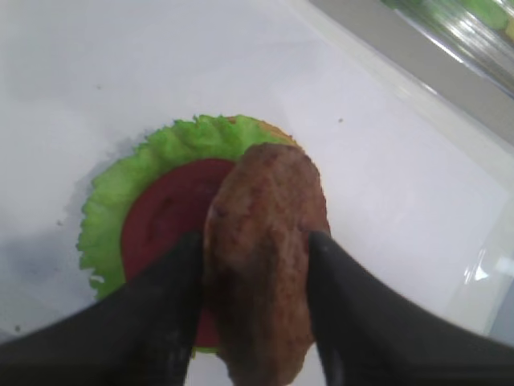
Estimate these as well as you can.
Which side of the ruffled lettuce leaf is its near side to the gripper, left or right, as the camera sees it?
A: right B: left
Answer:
A: right
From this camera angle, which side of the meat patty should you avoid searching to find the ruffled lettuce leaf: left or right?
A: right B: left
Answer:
A: right
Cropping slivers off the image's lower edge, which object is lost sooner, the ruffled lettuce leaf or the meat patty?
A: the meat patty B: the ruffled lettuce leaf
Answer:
A: the meat patty
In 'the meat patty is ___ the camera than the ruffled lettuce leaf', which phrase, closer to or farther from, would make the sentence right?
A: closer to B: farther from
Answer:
A: closer to
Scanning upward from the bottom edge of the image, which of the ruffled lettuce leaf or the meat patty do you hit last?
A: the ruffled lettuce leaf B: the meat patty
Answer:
A: the ruffled lettuce leaf
